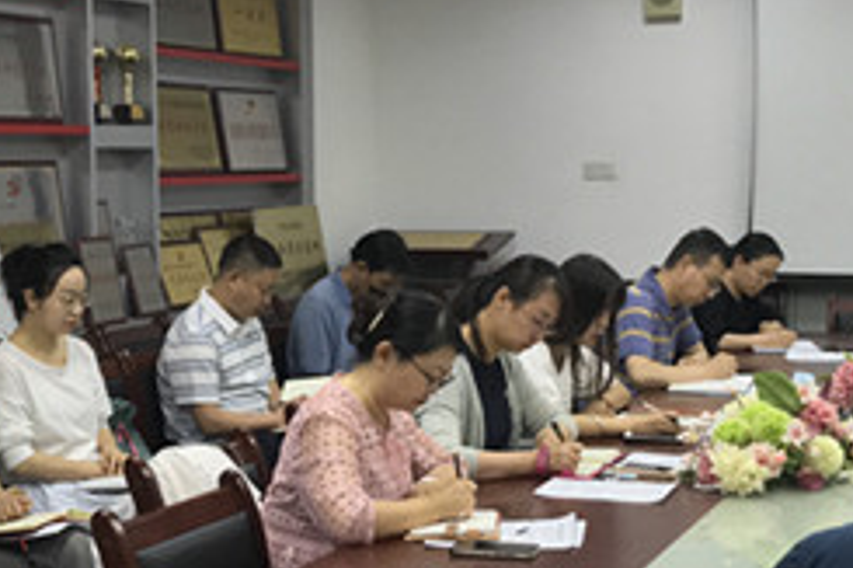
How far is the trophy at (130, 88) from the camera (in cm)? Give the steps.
Endpoints: (130, 44), (130, 124)
Actual size ~ 31.4 cm
Size in the image = 124 - 44 = 80 px
Focal length ~ 1690 px
Distance from the camera = focal length * actual size / size in the image = 1690 * 31.4 / 80 = 663.3 cm
